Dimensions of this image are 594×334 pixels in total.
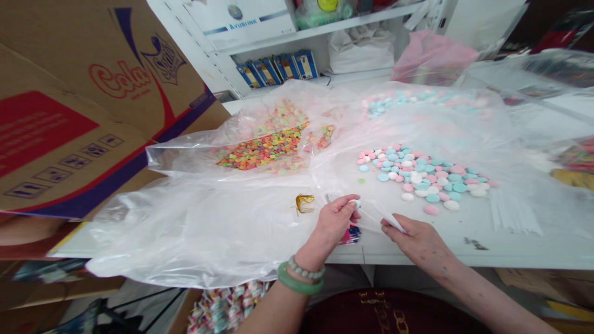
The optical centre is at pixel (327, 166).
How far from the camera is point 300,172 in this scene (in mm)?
451

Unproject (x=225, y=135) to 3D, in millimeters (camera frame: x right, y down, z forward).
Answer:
(-260, -106, 378)

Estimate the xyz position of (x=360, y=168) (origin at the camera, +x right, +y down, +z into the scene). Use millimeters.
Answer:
(96, 6, 437)

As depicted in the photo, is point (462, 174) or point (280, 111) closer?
point (462, 174)

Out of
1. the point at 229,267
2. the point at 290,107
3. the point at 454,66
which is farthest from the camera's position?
the point at 454,66

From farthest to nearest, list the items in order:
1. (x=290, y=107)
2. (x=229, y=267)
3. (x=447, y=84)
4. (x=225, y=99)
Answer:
(x=225, y=99)
(x=447, y=84)
(x=290, y=107)
(x=229, y=267)

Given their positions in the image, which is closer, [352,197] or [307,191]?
[352,197]

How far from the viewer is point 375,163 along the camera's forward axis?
0.44 m

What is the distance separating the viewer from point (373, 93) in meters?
0.49

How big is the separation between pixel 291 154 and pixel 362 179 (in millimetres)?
268

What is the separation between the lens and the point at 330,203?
0.28m

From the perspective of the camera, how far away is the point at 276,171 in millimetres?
463

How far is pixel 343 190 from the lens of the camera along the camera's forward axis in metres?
0.38

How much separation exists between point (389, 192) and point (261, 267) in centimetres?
34.1

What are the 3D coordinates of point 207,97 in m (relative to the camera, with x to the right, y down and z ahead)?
(-0.511, -0.396, 0.633)

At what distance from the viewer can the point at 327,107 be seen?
410 mm

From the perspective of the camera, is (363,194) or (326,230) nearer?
(326,230)

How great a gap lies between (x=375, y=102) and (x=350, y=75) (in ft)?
2.28

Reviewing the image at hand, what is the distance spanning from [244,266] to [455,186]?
506 mm

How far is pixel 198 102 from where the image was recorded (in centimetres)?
58.9

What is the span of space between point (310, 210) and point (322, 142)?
27.8 centimetres

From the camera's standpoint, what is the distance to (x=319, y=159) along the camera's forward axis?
38.3 cm

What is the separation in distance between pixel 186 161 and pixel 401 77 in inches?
37.82
